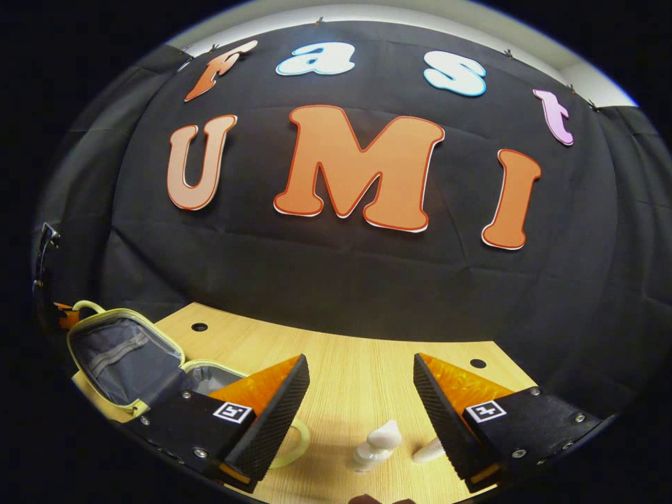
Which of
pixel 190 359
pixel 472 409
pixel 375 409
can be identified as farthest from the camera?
pixel 190 359

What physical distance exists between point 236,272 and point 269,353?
0.26 m

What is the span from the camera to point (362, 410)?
336 millimetres

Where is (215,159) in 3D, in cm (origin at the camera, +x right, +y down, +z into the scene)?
(-32.0, -27.2, 47.9)

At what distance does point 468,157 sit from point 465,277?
338mm

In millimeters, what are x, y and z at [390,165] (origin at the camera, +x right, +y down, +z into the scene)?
(111, -210, 435)

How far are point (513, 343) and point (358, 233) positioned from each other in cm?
71.6

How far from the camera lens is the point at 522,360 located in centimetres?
54.7

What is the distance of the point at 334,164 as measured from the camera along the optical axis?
17.79 inches

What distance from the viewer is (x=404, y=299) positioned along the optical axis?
54.3 cm

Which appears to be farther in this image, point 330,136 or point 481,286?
point 481,286

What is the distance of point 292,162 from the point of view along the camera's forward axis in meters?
0.46

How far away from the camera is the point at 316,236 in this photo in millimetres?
515

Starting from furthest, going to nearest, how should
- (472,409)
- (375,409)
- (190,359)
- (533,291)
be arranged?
1. (533,291)
2. (190,359)
3. (375,409)
4. (472,409)

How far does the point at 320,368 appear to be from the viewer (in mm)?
469

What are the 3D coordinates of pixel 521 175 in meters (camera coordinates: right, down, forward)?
(0.455, -0.227, 0.384)

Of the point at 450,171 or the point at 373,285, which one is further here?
the point at 373,285

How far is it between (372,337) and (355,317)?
0.10 metres

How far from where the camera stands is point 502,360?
46.2cm

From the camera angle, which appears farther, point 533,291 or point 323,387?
point 533,291

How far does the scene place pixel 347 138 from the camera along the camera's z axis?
1.409 feet

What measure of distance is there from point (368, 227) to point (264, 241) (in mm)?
257

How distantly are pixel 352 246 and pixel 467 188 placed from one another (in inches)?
12.11
